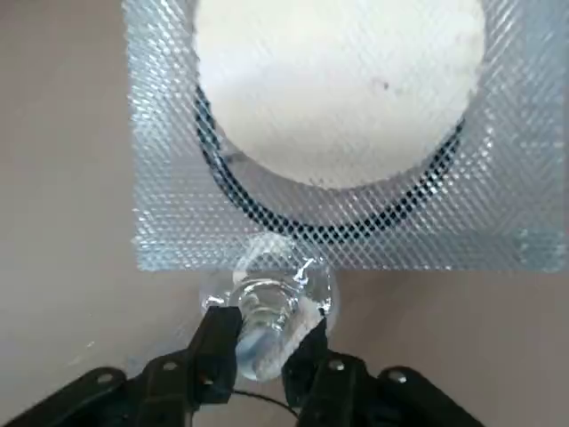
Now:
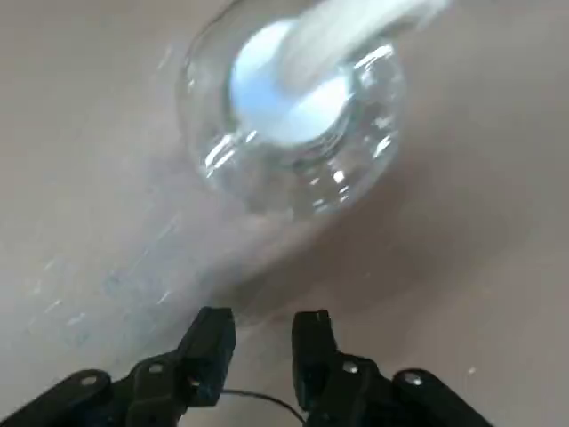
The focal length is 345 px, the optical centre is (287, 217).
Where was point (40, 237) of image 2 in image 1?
[85, 326]
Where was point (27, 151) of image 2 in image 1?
[87, 270]
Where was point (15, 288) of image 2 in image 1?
[61, 359]
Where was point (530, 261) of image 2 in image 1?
hidden
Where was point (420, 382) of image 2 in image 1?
on the gripper
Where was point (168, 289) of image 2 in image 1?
hidden
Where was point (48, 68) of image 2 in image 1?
[111, 221]
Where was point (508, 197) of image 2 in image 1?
[410, 344]
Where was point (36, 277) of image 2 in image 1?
[77, 353]
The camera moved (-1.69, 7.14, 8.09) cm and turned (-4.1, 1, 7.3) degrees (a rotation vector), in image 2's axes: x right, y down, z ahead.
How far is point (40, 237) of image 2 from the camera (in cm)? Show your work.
In image 1: (85, 326)
Lens distortion: small
With the camera's turn undone = (85, 326) rotated by (4.1, -1, -7.3) degrees = (95, 325)
Disparity in y = 325 - 237 = 88 px
Pixels from centre = 325 - 217 = 108 px
Depth = (focal length · move down - pixels from centre · move ahead) / disparity = (345 · 7.14 - 108 · 8.09) / 88 = (2463.3 - 873.72) / 88 = 1589.58 / 88 = 18.1 cm
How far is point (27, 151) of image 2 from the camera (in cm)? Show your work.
In image 1: (87, 270)
Lens distortion: small
With the camera's turn undone = (87, 270) rotated by (4.1, -1, -7.3) degrees = (88, 271)
Disparity in y = 271 - 151 = 120 px
Pixels from centre = 271 - 217 = 54 px
Depth = (focal length · move down - pixels from centre · move ahead) / disparity = (345 · 7.14 - 54 · 8.09) / 120 = (2463.3 - 436.86) / 120 = 2026.44 / 120 = 16.9 cm
